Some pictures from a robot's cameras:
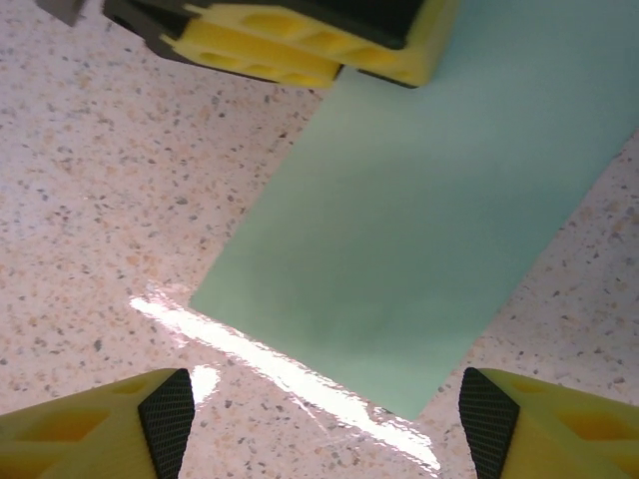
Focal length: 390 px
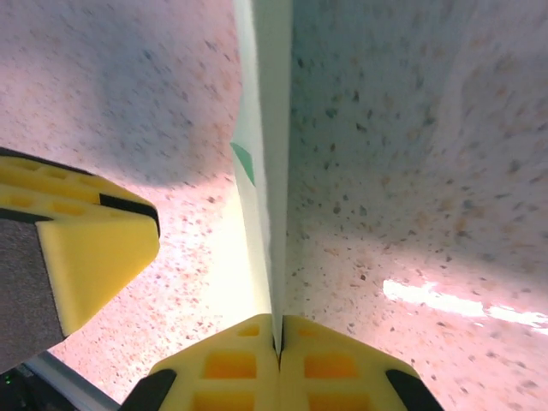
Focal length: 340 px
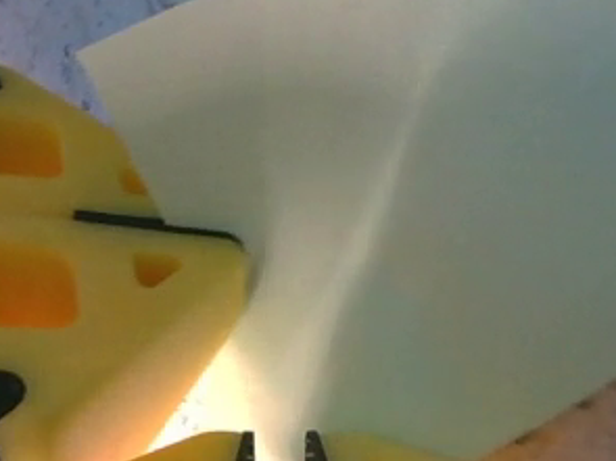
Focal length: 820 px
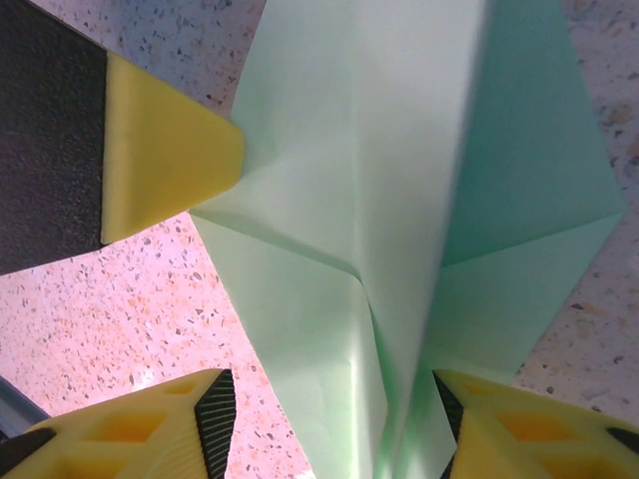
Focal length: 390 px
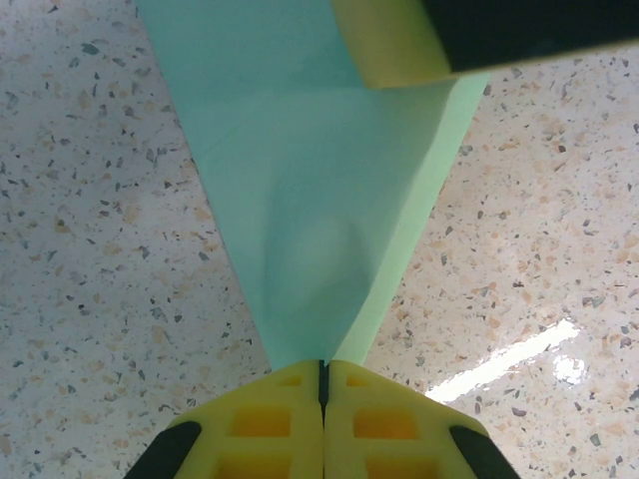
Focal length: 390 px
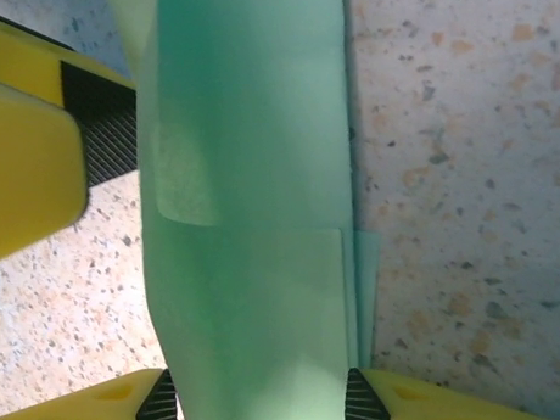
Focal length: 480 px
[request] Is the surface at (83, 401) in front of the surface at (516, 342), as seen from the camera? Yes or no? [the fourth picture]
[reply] No.
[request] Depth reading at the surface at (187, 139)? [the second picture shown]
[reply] The camera sees the surface at (187, 139) at a depth of 15.7 cm.
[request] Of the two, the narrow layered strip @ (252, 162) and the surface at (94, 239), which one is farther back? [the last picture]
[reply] Checking the narrow layered strip @ (252, 162) against the surface at (94, 239), the farther from the camera turns out to be the surface at (94, 239).
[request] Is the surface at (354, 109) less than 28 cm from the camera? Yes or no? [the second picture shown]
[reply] Yes.
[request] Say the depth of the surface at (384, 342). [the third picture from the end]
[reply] The depth at the surface at (384, 342) is 11.3 cm.
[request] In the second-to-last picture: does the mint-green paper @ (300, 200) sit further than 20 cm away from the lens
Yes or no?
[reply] No.
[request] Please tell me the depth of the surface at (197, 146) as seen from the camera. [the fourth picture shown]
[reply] From where the picture was taken, the surface at (197, 146) is about 8.7 cm away.
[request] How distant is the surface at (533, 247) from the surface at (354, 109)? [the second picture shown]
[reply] The estimated distance from the surface at (533, 247) to the surface at (354, 109) is 6.7 cm.
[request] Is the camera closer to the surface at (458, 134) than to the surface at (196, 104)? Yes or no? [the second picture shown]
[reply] Yes.
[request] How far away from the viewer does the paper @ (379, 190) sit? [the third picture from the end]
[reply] The distance between the lens and the paper @ (379, 190) is 10.6 cm.
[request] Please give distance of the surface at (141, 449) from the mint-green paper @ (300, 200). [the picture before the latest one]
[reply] A straight line from the surface at (141, 449) to the mint-green paper @ (300, 200) would be 8.5 cm long.
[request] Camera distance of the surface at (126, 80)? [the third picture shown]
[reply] The picture puts the surface at (126, 80) at a depth of 9.4 cm.
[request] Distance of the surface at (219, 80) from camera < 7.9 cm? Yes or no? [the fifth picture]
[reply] No.
